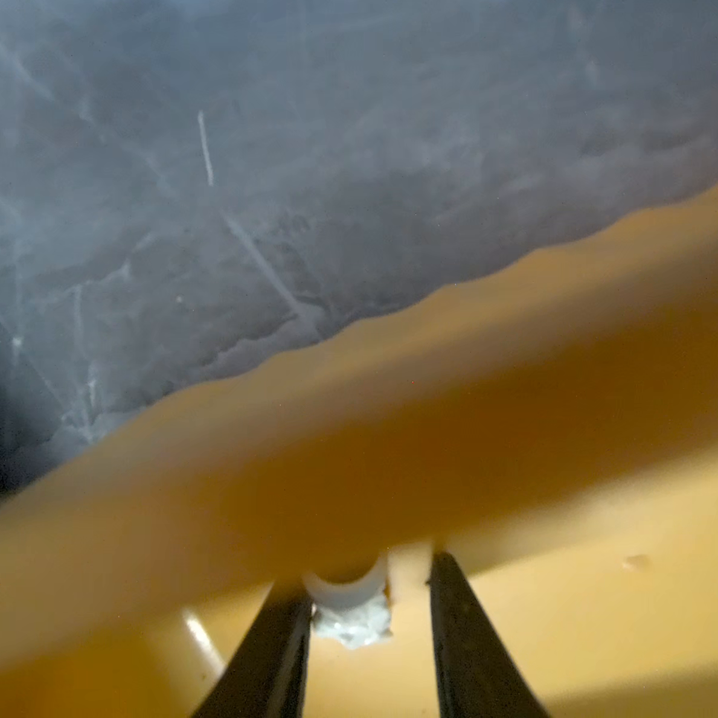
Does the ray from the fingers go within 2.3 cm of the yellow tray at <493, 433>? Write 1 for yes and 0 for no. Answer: 0
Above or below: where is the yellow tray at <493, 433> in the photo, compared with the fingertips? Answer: above
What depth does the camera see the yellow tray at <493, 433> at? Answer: around 8.2 cm
